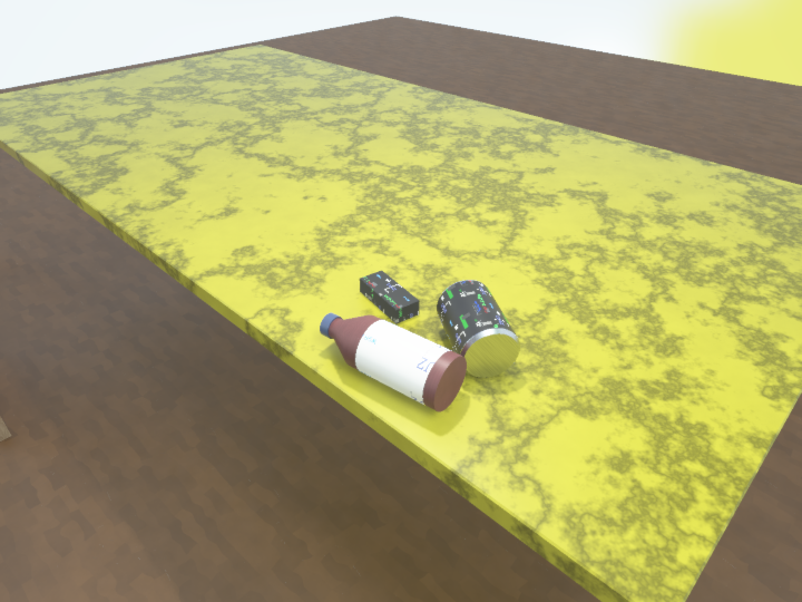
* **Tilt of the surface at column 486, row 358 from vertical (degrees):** 0
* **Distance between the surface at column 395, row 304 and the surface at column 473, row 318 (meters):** 0.137
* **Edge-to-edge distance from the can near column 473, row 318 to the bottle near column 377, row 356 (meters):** 0.005
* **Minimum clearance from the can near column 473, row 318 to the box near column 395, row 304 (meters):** 0.038
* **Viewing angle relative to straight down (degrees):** 55
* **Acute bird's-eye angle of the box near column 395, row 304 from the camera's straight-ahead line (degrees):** 35
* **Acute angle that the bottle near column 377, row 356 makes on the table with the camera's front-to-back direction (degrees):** 54
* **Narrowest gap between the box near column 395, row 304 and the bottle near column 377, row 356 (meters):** 0.053
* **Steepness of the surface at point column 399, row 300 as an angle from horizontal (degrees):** 0
